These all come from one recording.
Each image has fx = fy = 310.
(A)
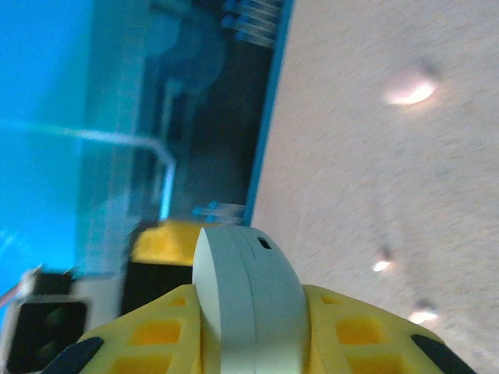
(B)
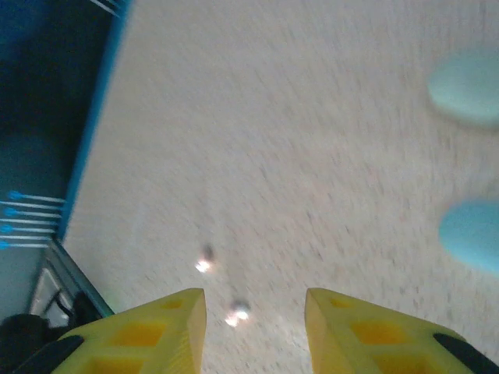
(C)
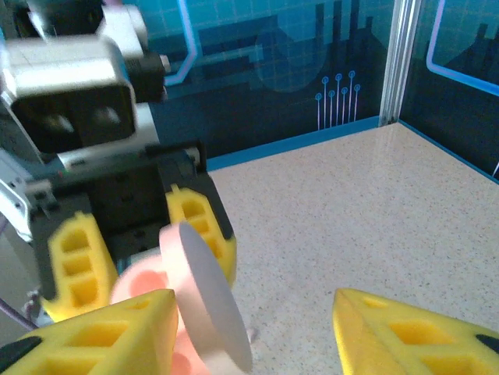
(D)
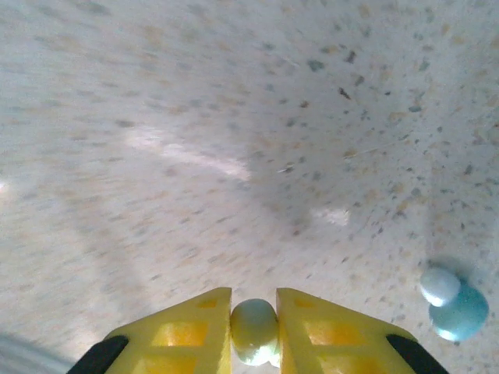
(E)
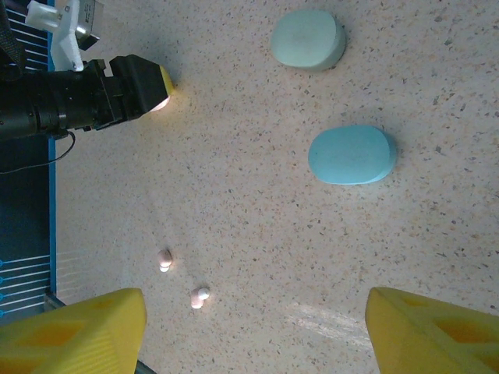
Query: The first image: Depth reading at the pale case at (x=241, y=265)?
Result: Around 8.1 cm
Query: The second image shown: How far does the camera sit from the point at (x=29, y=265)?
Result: Around 67.8 cm
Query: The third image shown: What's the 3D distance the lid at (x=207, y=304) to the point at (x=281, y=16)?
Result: Around 70.3 cm
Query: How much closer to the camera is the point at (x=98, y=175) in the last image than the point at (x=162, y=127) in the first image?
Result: 20.4 cm
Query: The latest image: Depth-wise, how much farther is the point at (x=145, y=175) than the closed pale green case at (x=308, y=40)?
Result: Around 19.5 cm
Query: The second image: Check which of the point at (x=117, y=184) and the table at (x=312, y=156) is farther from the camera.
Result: The point at (x=117, y=184)
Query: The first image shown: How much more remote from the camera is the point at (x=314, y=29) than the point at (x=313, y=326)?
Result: Around 50.9 cm
